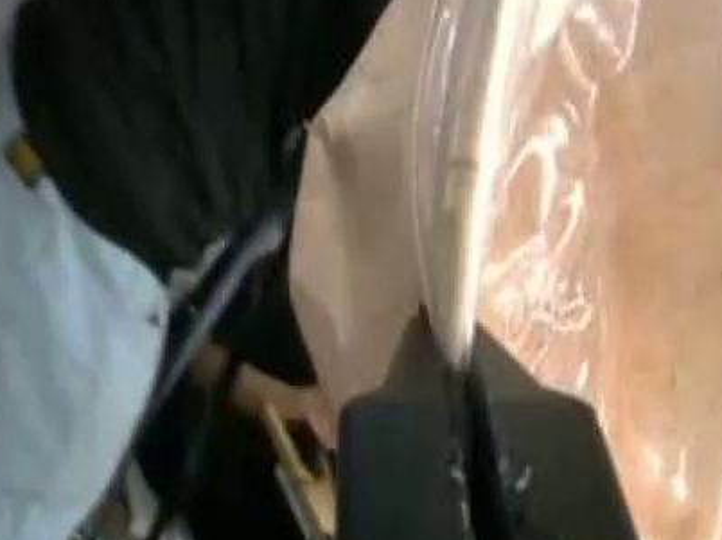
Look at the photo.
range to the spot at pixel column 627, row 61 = 188 millimeters.
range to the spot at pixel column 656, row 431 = 204 millimeters.
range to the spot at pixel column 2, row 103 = 1018 millimeters.
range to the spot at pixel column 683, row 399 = 203 millimeters.
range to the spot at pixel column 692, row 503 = 201 millimeters.
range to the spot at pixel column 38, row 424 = 1015 millimeters.
